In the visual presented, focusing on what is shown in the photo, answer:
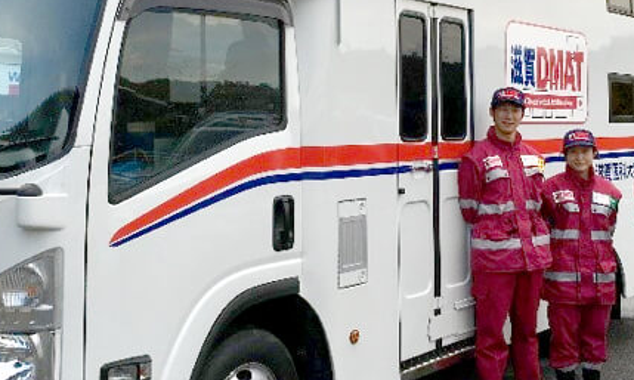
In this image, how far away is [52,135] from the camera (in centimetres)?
360

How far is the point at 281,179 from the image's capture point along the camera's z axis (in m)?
4.45

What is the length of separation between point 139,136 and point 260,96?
802mm

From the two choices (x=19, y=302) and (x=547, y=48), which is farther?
(x=547, y=48)

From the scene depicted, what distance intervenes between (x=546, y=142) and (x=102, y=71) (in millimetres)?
3782

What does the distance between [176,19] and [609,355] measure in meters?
5.11

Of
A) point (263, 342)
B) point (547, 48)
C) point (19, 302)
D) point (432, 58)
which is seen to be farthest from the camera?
point (547, 48)

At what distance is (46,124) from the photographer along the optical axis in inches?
143

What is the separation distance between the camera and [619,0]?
7526 mm

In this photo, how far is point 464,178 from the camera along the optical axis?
5525 mm

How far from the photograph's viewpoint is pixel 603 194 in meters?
5.84

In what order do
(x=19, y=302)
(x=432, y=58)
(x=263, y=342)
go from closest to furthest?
(x=19, y=302)
(x=263, y=342)
(x=432, y=58)

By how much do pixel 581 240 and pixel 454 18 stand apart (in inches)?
64.8

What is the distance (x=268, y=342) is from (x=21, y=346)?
1288 mm

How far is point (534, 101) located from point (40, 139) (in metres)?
3.84

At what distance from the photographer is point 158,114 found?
390 centimetres

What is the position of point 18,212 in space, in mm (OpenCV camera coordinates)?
(-1112, 82, 3419)

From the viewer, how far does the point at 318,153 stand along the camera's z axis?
4638 mm

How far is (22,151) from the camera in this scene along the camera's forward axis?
3.63m

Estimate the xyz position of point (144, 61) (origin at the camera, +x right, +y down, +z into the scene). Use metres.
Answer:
(-0.73, -0.54, 3.85)

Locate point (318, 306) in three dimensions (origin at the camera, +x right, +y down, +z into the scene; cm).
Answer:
(1, 59, 461)

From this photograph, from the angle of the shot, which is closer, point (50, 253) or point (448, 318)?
point (50, 253)

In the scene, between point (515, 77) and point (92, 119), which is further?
point (515, 77)
